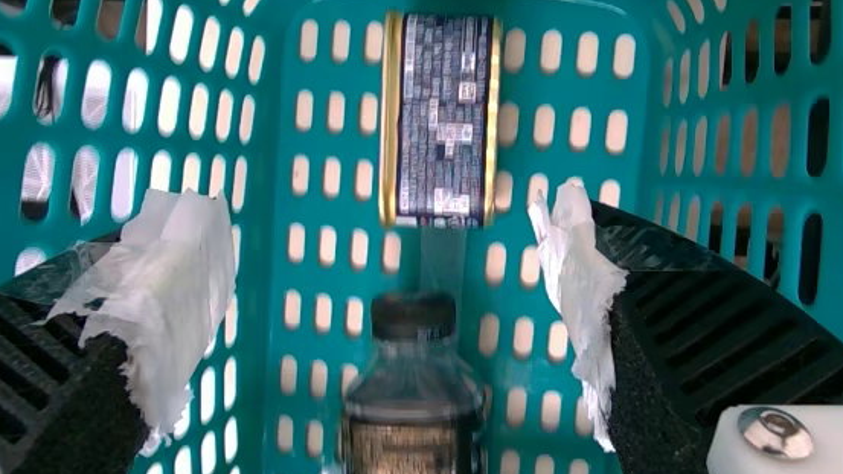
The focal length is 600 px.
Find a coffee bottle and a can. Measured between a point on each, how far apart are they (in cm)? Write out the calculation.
Coffee bottle: at (415, 470), depth ≈ 24.9 cm
Can: at (441, 121), depth ≈ 25.7 cm
Gap across the image ≈ 14.8 cm
Depth gap = 25.7 − 24.9 = 0.8 cm
Distance = √(gap across the image² + depth gap²) = √(14.8² + 0.8²) = 14.8 cm
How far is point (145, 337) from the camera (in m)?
0.093
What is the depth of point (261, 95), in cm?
30.4
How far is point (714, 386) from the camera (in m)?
0.078
